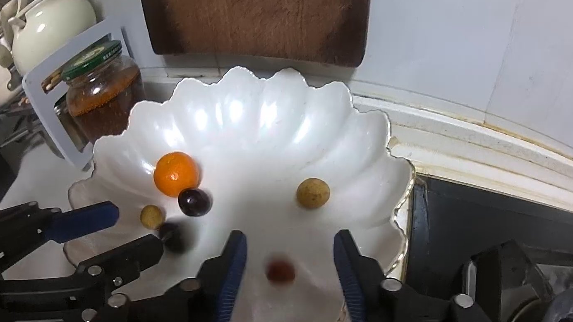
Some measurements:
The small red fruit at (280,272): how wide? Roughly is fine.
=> 23 mm
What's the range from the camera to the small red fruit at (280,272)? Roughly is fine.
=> 181 mm
